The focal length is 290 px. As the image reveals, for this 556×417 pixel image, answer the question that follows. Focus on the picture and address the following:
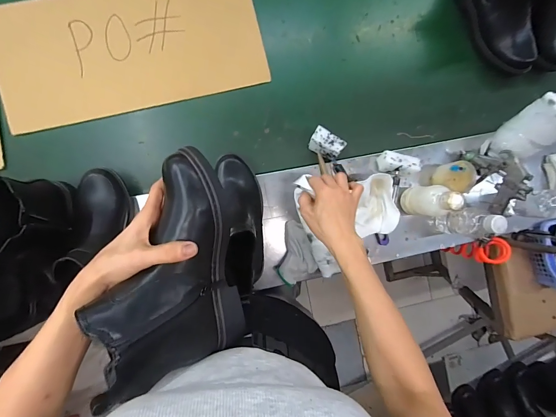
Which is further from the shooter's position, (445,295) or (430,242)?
(445,295)

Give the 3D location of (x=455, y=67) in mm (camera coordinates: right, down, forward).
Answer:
(399, -315, 643)

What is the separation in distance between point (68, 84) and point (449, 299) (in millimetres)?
1796

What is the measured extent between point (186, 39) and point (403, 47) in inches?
18.96

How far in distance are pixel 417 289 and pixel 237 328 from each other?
54.91 inches

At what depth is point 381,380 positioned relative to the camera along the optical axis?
36.1 cm

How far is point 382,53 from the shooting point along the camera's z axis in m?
0.646

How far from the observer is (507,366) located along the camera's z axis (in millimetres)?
1043

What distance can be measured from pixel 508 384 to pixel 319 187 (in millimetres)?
1156

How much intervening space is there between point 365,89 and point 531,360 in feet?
4.075

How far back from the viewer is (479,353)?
1.477m

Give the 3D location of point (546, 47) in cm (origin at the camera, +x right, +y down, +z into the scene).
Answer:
(60.3, -36.2, 64.4)

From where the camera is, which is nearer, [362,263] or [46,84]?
[362,263]

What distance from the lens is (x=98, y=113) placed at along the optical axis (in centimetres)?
59.8

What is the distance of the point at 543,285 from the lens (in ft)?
2.272

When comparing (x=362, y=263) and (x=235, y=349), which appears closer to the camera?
(x=235, y=349)

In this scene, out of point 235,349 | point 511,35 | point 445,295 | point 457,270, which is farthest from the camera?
point 445,295

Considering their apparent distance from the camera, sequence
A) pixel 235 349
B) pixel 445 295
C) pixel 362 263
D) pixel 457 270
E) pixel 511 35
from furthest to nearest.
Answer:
1. pixel 445 295
2. pixel 457 270
3. pixel 511 35
4. pixel 362 263
5. pixel 235 349

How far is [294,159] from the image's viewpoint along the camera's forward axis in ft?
2.002

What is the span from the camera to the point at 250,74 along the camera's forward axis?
613 millimetres

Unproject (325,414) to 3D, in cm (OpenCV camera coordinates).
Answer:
(3.7, 15.9, 22.0)

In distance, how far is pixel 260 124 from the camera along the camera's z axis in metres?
0.616

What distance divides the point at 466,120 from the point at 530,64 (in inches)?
7.63
